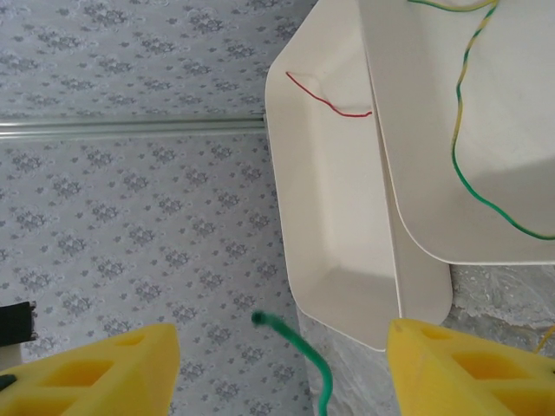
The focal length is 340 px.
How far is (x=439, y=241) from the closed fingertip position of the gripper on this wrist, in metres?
0.203

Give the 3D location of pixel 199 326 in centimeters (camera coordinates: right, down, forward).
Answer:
(-16.6, 24.9, 71.2)

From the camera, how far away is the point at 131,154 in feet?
2.389

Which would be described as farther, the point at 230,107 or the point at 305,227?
the point at 230,107

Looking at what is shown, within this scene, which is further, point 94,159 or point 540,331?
point 94,159

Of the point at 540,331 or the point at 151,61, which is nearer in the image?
the point at 540,331

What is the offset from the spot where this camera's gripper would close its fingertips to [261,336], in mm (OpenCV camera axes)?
(-39, 250, 658)

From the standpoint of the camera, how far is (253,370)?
2.402ft

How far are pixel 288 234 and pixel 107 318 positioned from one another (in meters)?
0.414

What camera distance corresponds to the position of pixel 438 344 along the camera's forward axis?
0.242ft

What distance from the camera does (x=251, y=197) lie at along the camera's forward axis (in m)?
0.804

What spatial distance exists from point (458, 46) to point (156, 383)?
331mm

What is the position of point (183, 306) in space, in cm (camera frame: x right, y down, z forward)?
(-20.0, 20.5, 70.8)

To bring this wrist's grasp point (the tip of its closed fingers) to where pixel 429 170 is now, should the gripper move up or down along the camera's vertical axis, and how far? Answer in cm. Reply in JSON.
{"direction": "up", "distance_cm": 6.8}

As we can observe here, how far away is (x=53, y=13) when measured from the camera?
1.363ft

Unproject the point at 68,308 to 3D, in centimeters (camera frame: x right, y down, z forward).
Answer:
(-40.1, 19.0, 63.9)

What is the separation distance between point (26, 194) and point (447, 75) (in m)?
0.735

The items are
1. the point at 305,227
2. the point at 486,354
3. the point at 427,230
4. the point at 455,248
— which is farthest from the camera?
the point at 305,227

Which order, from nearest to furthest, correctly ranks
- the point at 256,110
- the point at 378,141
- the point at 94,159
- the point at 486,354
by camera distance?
the point at 486,354 → the point at 378,141 → the point at 94,159 → the point at 256,110

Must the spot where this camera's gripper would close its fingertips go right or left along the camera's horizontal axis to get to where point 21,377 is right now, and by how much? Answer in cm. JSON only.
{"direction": "left", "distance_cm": 5.0}

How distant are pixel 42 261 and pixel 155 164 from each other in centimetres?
28.7

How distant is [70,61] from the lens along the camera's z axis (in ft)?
1.673

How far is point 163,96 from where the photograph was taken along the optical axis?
66.1cm

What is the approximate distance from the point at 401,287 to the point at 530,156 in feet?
0.457

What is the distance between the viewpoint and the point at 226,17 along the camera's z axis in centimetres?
47.4

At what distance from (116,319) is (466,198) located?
0.649 metres

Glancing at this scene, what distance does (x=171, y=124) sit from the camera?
2.457 feet
